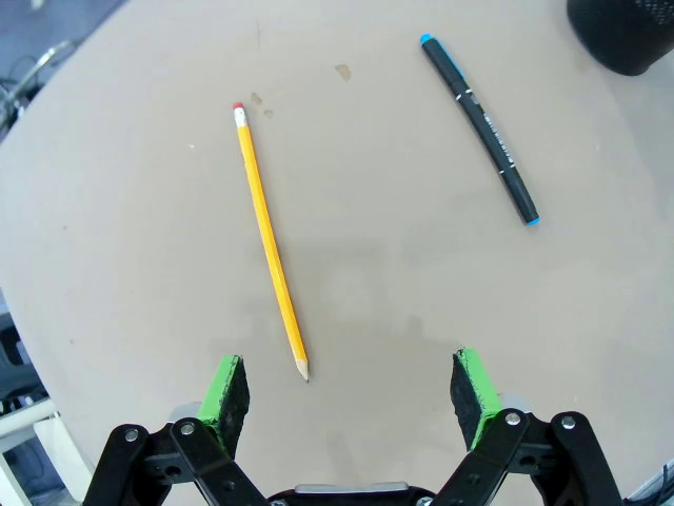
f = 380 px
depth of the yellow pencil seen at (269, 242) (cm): 23
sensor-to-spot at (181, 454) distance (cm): 8
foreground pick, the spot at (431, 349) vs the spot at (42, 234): spot at (431, 349)
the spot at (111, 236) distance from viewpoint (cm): 25
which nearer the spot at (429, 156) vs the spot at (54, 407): spot at (429, 156)
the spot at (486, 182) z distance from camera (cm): 21
